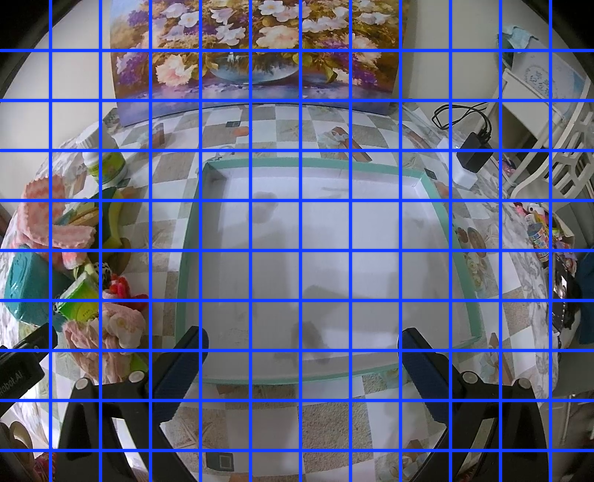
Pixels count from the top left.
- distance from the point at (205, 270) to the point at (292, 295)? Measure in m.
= 0.089
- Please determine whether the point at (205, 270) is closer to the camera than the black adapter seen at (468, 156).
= yes
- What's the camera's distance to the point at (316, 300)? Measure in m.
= 0.208
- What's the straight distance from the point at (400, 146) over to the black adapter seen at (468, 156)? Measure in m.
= 0.130
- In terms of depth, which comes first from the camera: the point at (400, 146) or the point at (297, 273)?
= point at (297, 273)
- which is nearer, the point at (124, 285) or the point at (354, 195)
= point at (124, 285)
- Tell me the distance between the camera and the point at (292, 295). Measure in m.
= 0.207
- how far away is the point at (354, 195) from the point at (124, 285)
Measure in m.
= 0.268
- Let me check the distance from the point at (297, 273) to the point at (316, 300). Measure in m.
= 0.031
